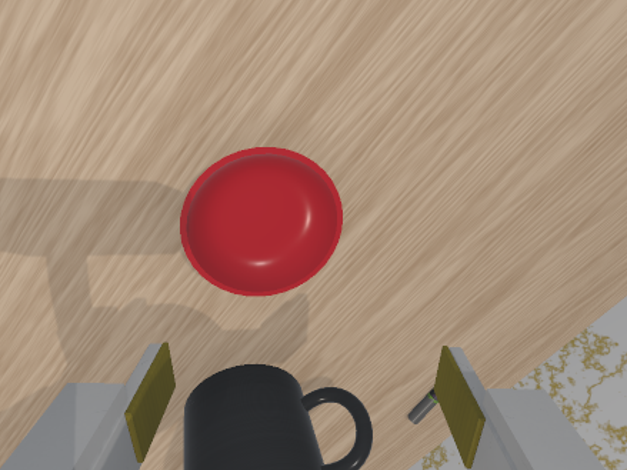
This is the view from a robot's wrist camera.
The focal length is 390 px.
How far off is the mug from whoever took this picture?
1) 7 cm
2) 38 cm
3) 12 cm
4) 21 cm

4

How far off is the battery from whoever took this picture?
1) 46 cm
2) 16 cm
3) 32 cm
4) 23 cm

3

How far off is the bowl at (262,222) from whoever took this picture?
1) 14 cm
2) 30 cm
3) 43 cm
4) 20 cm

4

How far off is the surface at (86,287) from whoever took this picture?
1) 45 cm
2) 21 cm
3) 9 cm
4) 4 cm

2

